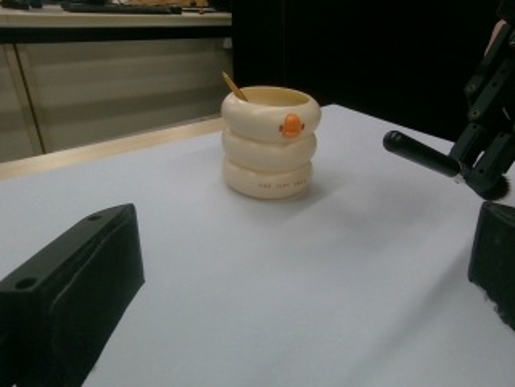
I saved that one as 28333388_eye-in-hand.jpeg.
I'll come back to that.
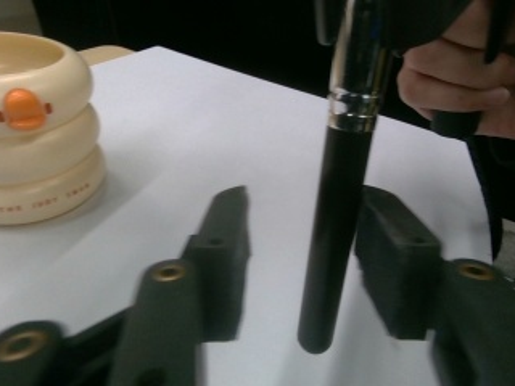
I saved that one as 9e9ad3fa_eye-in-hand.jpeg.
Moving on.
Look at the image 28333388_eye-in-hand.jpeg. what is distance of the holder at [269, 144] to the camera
33.9 cm
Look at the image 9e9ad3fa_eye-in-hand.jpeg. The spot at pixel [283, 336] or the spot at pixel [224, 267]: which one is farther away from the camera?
the spot at pixel [283, 336]
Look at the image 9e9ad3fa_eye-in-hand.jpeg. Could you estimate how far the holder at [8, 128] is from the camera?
19.0 cm
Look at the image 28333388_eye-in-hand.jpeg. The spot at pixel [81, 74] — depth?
141.7 cm
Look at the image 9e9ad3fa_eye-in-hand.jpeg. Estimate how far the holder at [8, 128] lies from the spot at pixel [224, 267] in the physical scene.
17.7 cm
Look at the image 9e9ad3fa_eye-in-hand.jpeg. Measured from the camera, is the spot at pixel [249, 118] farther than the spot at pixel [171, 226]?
yes
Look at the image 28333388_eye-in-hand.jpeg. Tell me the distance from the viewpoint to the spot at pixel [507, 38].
23.7 cm
